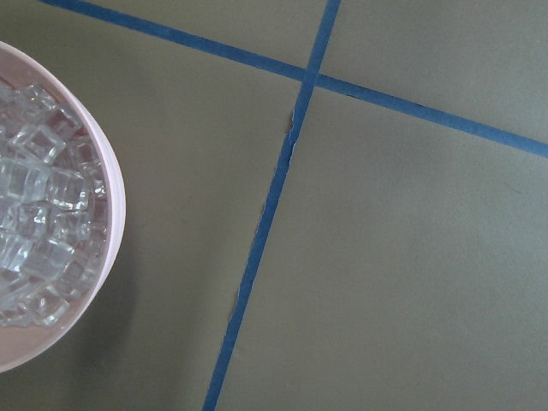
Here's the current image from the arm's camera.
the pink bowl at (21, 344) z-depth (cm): 24
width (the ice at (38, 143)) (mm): 29
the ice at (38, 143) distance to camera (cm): 26
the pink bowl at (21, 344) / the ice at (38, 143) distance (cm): 13
